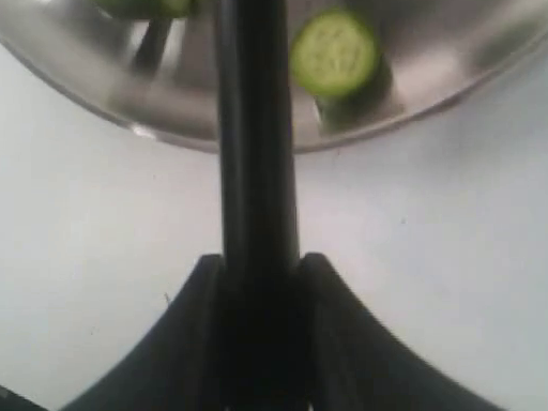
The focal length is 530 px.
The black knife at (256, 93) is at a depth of 9.8 cm.
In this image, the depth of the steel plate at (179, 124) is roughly 18.5 cm.
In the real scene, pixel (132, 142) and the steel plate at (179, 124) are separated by 2.8 cm, point to point.
